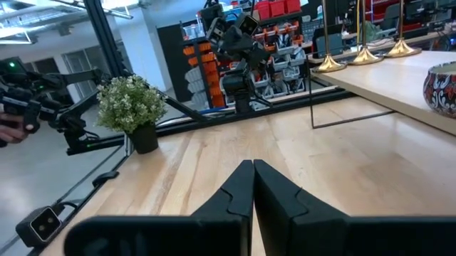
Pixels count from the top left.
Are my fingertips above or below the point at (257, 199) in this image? above
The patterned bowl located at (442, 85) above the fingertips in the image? yes
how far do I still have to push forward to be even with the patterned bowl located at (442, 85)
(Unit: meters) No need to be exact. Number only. 0.08
